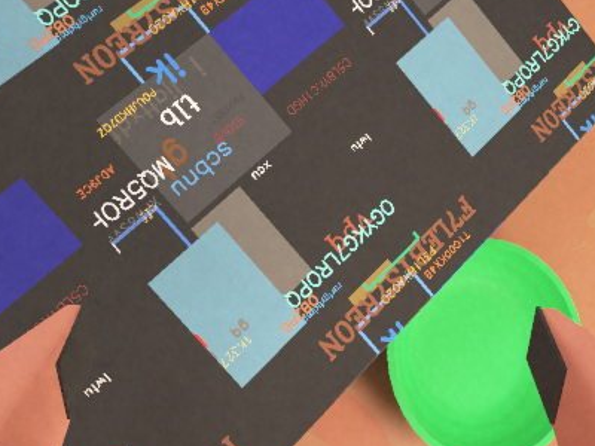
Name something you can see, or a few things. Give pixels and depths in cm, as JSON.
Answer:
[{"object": "box", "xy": [182, 153], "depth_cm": 21.2}, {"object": "bowl", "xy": [479, 359], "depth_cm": 29.7}]

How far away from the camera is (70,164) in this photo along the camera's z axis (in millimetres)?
202

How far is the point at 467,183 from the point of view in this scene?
0.241m

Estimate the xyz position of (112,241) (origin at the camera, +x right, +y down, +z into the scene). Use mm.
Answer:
(-50, 5, 203)

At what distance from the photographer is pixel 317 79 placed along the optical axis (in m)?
0.229

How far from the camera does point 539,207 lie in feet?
1.050

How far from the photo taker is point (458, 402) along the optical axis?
11.49 inches

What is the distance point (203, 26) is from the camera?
21.9 centimetres

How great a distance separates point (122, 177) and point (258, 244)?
0.042 meters

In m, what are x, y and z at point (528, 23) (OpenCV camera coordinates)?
(0.079, -0.068, 0.256)

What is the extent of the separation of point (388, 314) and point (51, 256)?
98mm

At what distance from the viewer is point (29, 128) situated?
0.200 m

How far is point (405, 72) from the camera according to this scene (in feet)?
0.783
